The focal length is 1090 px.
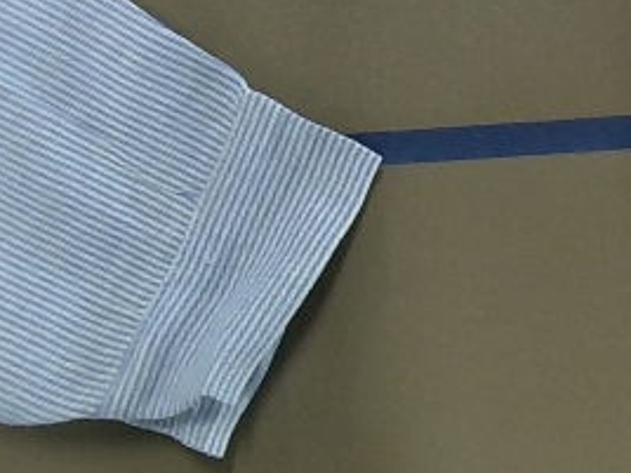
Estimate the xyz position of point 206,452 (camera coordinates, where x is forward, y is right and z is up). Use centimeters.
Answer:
(33.4, -3.3, -6.6)

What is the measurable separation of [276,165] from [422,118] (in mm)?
45

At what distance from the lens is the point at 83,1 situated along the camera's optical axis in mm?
337

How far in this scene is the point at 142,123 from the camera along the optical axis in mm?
334

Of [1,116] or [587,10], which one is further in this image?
[1,116]

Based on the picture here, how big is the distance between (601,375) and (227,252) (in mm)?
117

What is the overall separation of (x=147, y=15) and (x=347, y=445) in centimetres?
13.9

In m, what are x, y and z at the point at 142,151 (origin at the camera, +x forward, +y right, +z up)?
(0.334, -0.050, 0.025)

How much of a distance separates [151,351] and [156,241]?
3.3cm

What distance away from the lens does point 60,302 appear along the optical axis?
0.34 meters

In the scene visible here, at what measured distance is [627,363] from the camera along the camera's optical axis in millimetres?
314

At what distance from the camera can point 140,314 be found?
32.9 cm

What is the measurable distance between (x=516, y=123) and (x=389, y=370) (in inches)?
3.26

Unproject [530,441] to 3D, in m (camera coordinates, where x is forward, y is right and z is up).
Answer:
(0.318, 0.064, -0.061)

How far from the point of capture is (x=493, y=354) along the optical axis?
320 millimetres

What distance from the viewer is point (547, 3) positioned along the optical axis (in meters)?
0.32

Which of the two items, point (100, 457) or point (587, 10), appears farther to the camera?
point (100, 457)

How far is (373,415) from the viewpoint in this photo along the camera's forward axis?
0.33m

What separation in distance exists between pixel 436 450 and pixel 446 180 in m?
0.08

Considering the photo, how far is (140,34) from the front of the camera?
0.33 m
